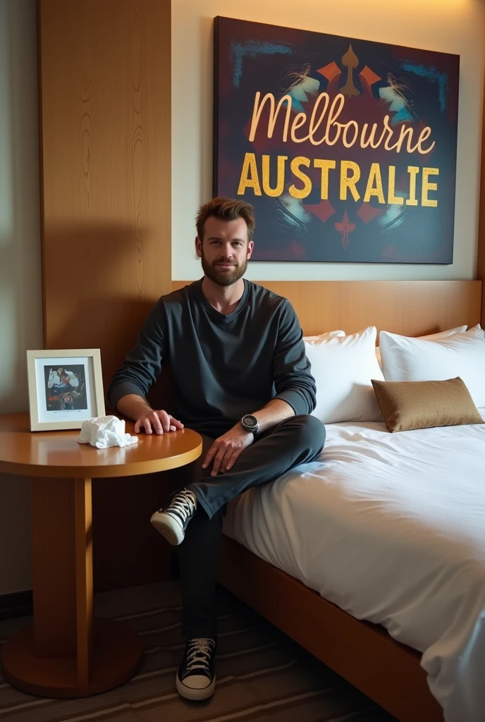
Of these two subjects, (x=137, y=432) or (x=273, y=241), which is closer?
(x=137, y=432)

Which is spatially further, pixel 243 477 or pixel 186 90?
pixel 186 90

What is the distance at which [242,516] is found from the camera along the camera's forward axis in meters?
2.18

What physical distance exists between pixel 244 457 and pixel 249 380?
0.44 meters

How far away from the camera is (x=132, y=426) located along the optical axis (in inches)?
85.3

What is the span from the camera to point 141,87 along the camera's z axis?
2.48 metres

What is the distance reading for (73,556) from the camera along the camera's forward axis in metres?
2.09

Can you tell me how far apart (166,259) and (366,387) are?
0.90 metres

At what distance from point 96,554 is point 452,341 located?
1703 mm

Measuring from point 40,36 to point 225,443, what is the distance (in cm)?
138

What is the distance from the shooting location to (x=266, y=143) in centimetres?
299

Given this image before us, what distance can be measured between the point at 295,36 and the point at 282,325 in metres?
1.30

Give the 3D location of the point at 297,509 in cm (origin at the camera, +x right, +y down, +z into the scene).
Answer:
(15, 39, 196)

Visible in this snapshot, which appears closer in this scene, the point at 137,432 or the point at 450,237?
the point at 137,432

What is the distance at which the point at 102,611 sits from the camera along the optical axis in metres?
2.39

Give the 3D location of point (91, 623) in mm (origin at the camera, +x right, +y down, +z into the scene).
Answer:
(-405, 704, 1971)

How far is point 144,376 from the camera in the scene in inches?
94.0

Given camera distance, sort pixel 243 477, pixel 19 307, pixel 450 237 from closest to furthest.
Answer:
pixel 243 477
pixel 19 307
pixel 450 237

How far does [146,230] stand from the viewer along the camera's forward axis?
2.54m

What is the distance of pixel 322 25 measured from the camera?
307 cm

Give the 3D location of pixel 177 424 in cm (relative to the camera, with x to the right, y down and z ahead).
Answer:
(-19, 18, 214)

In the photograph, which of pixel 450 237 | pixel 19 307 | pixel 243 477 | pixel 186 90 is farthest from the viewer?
pixel 450 237

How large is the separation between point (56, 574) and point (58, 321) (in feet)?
2.64
